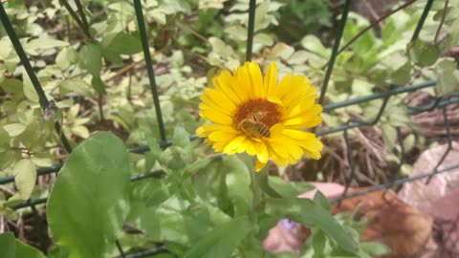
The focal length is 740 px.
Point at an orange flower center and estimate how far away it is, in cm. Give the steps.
Pixel: (256, 118)
Edge pixels: (233, 123), (279, 112)
Span in pixels = √((279 - 233)² + (123 - 112)²) = 47 px
Real span ≈ 2.0 cm
Distance from the camera = focal length · real span / span in pixels = 740 · 2.0 / 47 = 31.5 cm
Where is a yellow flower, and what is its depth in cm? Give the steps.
Pixel: (261, 116)
Edge pixels: (202, 101), (317, 124)
Span in pixels = √((317 - 202)² + (124 - 101)²) = 117 px
Real span ≈ 4.9 cm
Distance from the camera = focal length · real span / span in pixels = 740 · 4.9 / 117 = 31.0 cm
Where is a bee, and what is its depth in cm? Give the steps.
Pixel: (253, 127)
Edge pixels: (239, 122), (270, 133)
Span in pixels = √((270 - 239)² + (133 - 122)²) = 33 px
Real span ≈ 1.3 cm
Distance from the camera = focal length · real span / span in pixels = 740 · 1.3 / 33 = 29.2 cm
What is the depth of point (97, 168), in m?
0.336
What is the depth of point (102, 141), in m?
0.335
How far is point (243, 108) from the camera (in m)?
0.310
